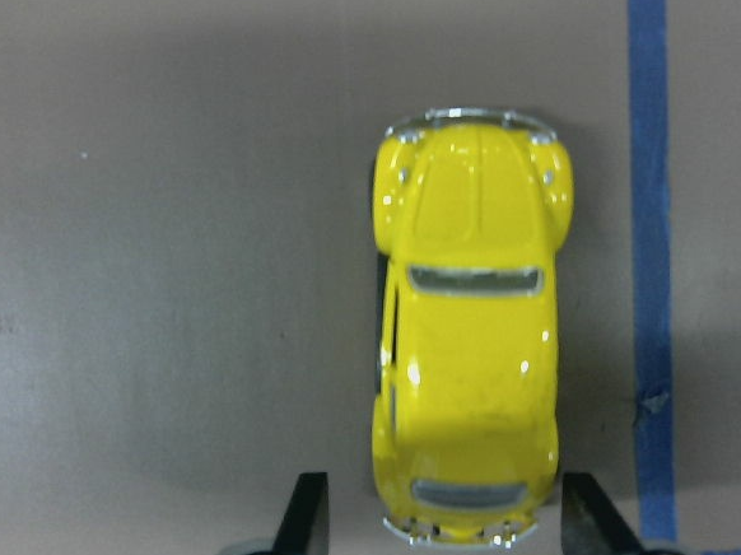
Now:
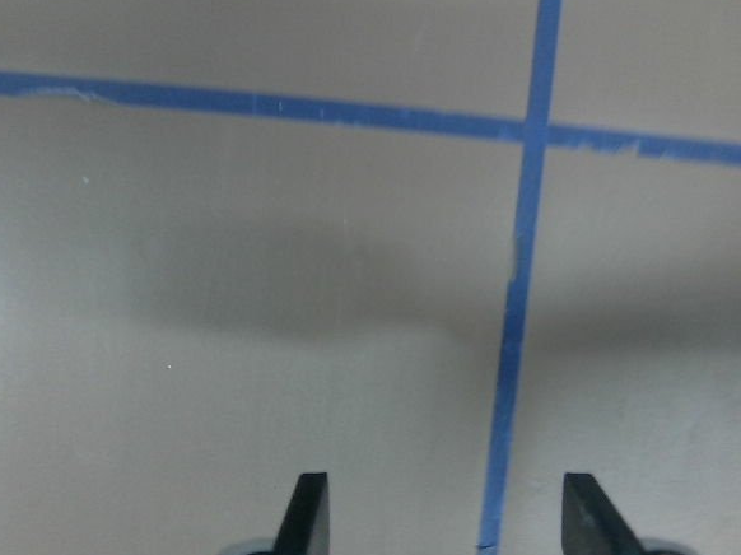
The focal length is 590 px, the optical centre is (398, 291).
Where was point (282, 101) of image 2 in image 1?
out of view
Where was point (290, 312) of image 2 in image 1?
[271, 49]
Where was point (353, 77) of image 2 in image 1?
out of view
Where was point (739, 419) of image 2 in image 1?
out of view
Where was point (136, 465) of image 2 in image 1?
[74, 329]
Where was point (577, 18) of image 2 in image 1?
out of view
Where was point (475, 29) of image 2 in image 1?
out of view
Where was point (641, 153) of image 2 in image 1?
out of view
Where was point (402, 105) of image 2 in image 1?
out of view
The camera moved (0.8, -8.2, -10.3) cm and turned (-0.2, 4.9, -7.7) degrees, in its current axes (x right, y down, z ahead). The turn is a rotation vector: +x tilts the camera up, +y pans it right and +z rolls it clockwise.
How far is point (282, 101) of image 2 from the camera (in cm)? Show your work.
Match in image 1: out of view, so can't triangulate
Estimated depth ≈ 25.4 cm
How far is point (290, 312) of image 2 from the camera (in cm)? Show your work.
Match in image 1: (271, 49)
Lens distortion: small
With the camera's turn undone = (271, 49) rotated by (0.2, -4.9, 7.7) degrees = (252, 23)
Disparity in y = 23 − 312 = -289 px
Pixels from centre = 23 − 291 = -268 px
Depth = (focal length × move down − pixels from centre × move ahead) ÷ disparity = (590 × (-8.2) − (-268) × (-10.3)) ÷ (-289) = (-4838 − 2760.4) ÷ (-289) = -7598.4 ÷ (-289) = 26.3 cm
